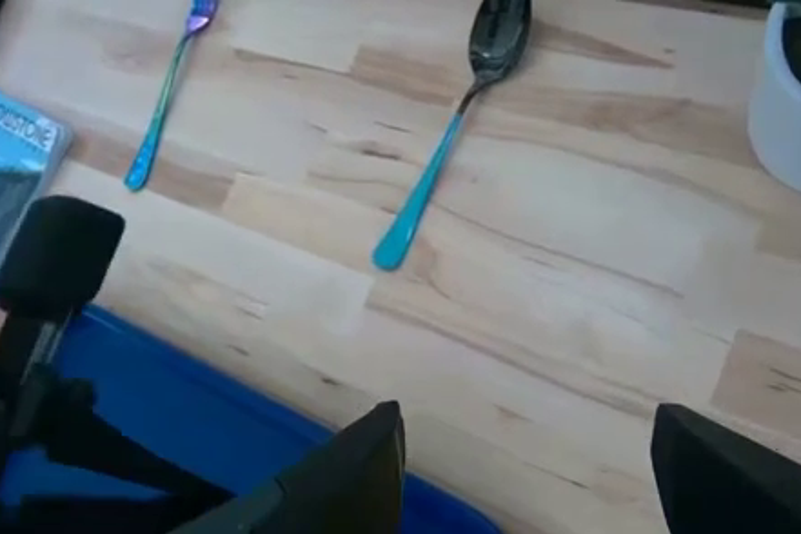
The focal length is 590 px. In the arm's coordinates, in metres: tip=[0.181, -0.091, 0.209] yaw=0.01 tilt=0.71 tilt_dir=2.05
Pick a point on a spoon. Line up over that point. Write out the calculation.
Spoon: pixel (500, 29)
Where the gripper would land: (654, 469)
Gap right in the image: about -0.072 m
Gap up in the image: about 0.273 m
Image right, in the arm's axes = (cos(yaw), sin(yaw)) = (cos(0.01), sin(0.01)) = (1.000, 0.010)
Image up, in the arm's axes = (-sin(yaw), cos(yaw)) = (-0.010, 1.000)
Move = gap right * image right + gap up * image up = -0.072 * (1.000, 0.010) + 0.273 * (-0.010, 1.000) = (-0.075, 0.272) m
New position = tip + move = (0.181, -0.091) + (-0.075, 0.272) = (0.106, 0.181) m
Length of the move = sqrt((-0.075)^2 + 0.272^2) = 0.282 m
Lined up to begin with (within 0.02 m)? 0.282 >= 0.02, so no
